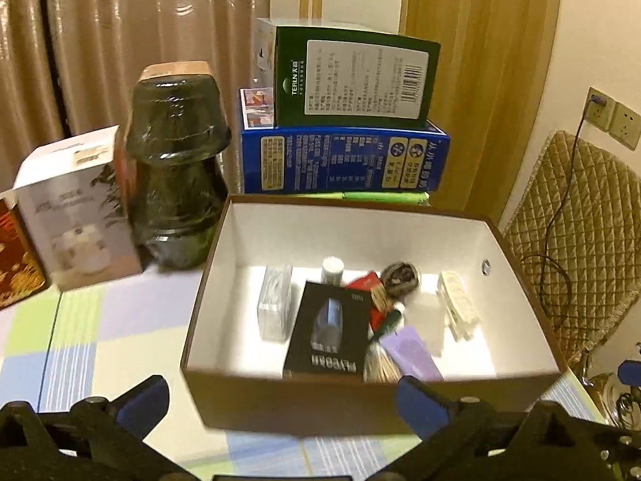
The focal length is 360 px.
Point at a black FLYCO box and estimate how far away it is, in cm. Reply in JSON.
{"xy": [328, 341], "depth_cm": 35.9}
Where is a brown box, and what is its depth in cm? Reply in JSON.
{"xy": [510, 360], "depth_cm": 34.6}
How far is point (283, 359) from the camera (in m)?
0.396
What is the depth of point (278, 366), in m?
0.390
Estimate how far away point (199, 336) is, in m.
0.302
